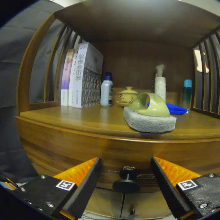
Can you tell how far the teal bottle near [187, 93] is from the camera?
34 centimeters
How far is the green handle near [160, 108] from me, looking through this camera?
15 centimeters
I'd like the distance from the camera to the countertop near [96, 119].
21 centimeters
the depth at the pump bottle near [160, 83]?
37 centimeters
Compute the depth of the blue cloth near [176, 108] in camera coordinates.
29 centimeters
